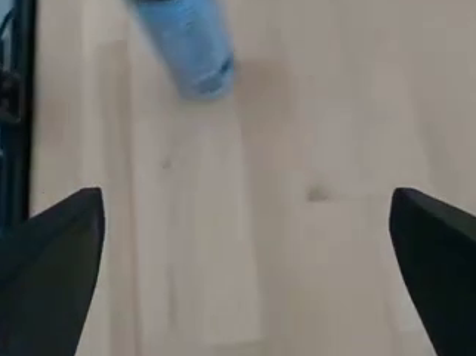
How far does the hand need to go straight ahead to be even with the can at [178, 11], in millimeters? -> 194 millimeters
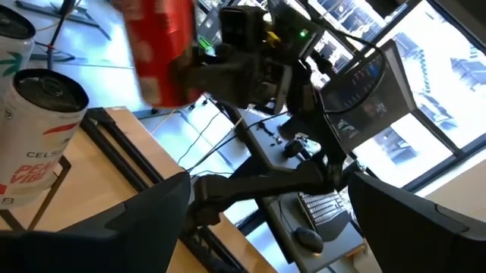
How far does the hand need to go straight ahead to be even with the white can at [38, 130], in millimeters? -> 100 millimeters
